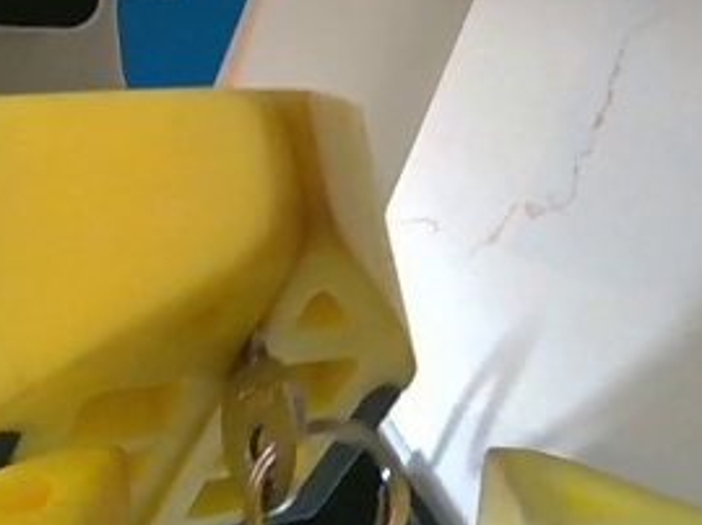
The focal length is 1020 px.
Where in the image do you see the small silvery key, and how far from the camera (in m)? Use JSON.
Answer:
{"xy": [258, 411], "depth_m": 0.103}

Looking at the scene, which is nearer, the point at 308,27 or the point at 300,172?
the point at 300,172

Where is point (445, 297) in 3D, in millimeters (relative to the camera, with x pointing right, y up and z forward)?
(50, -17, 563)

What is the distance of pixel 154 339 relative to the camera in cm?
8.9

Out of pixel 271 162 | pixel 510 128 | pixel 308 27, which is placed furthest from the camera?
pixel 308 27

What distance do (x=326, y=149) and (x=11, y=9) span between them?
0.09 meters

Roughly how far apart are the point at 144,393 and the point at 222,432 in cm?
1.3

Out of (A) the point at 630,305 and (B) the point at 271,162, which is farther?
(A) the point at 630,305

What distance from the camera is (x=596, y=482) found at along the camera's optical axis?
87 mm

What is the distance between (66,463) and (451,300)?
0.48 meters

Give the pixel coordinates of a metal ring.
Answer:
[323,518]

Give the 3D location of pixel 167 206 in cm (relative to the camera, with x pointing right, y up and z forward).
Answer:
(-1.6, 0.5, 8.9)

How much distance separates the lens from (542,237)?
49.0cm

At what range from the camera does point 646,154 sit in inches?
17.00

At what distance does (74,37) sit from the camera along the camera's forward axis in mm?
166

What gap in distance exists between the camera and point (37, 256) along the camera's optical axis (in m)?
0.09

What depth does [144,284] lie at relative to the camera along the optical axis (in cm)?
8.8

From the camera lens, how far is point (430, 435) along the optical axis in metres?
0.53

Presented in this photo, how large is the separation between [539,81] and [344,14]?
7.40 inches
